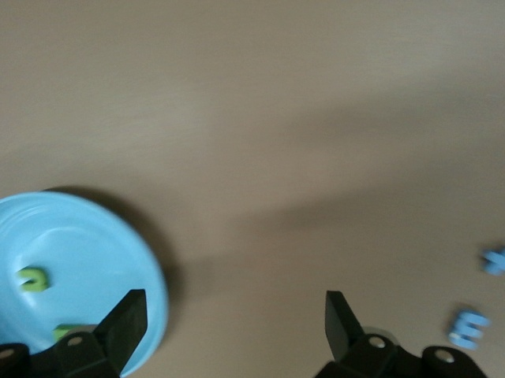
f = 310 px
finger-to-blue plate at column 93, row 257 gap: 190 mm.
